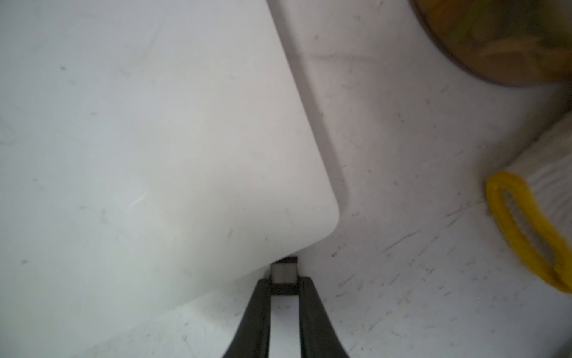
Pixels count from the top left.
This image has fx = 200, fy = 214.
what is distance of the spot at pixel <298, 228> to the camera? About 9.3 centimetres.
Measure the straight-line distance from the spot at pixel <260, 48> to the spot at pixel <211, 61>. About 2.0 centimetres.
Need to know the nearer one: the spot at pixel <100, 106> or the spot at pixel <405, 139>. The spot at pixel <100, 106>.
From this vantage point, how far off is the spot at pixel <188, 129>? About 8.0 centimetres.
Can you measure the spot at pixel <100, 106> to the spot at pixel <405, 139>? About 12.7 centimetres.
